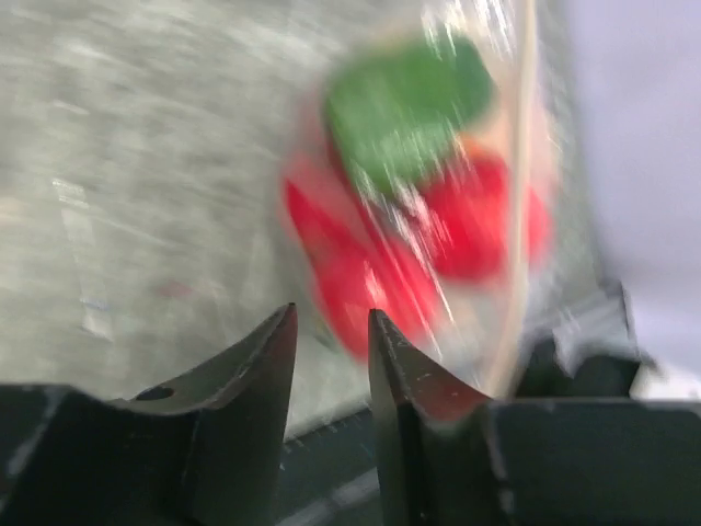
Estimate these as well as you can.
[request] Please compare the surface at (268, 137) and the surface at (37, 57) and say which is nearer to the camera.
[reply] the surface at (37, 57)
[request] I want to know how far the surface at (365, 397) is from the camera.
[reply] 37.7 centimetres
[request] Where along the depth axis is the surface at (538, 295), counting from the camera?
[reply] 51.5 centimetres
[request] what is distance of the surface at (289, 48) to the camera
[reply] 34.9 centimetres
[request] Need the closer of the surface at (558, 297) and the surface at (374, 301) to the camera.
[reply] the surface at (374, 301)
[request] Say how far the surface at (538, 295) is from the surface at (558, 297).
[reply] 4.2 centimetres
[request] If you measured straight from the surface at (374, 301) to the surface at (268, 137) with a ruler, what would you get?
[reply] 19.4 centimetres
